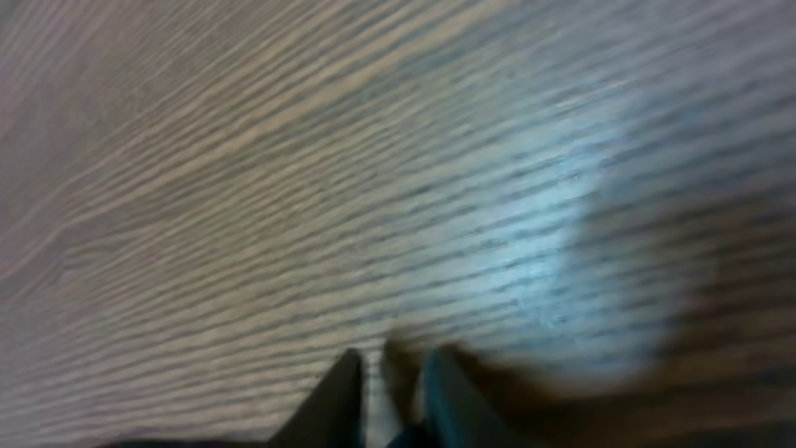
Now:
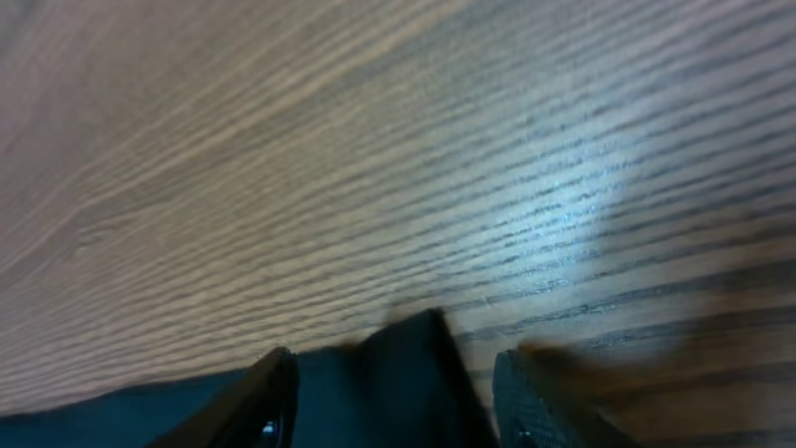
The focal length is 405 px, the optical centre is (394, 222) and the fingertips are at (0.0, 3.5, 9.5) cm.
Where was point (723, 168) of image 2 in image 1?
out of view
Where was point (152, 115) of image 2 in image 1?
[154, 116]
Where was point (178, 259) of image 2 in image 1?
[182, 288]
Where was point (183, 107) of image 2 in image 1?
[191, 107]
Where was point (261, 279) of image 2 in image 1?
[289, 317]
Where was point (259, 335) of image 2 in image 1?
[287, 386]
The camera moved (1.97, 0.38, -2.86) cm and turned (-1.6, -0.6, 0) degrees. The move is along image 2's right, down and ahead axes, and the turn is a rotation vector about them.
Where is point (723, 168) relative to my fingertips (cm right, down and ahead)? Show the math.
Same point in image 1: out of view, so can't triangulate
Depth ≈ 8.5 cm
Right of the camera = (x - centre x) * depth / focal length = (723 - 394) * 8.5 / 405 = 6.9 cm
Down from the camera = (y - centre y) * depth / focal length = (168 - 222) * 8.5 / 405 = -1.1 cm
Offset = (right, down, depth) - fingertips = (6.9, -1.1, 8.5) - (0.0, 3.5, 9.5) = (6.9, -4.6, -1.0) cm
Would the fingertips close on that exact spot? no
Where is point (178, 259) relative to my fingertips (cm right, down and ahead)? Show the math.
Same point in image 1: (182, 288)
Lens distortion: small
With the camera's turn undone = (182, 288) rotated by (1.6, 0.6, 0) degrees = (188, 276)
Parallax in y = 276 - 259 = 17 px
Pixels from centre = 276 - 222 = 54 px
Depth = (focal length * move down - pixels from centre * move ahead) / parallax = (405 * 0.38 - 54 * (-2.86)) / 17 = (153.9 - (-154.44)) / 17 = 308.34 / 17 = 18.1 cm
Right of the camera = (x - centre x) * depth / focal length = (178 - 394) * 18.1 / 405 = -9.7 cm
Down from the camera = (y - centre y) * depth / focal length = (259 - 222) * 18.1 / 405 = 1.7 cm
Offset = (right, down, depth) - fingertips = (-9.7, 1.7, 18.1) - (0.0, 3.5, 9.5) = (-9.7, -1.8, 8.6) cm
Would the fingertips close on that exact spot? no
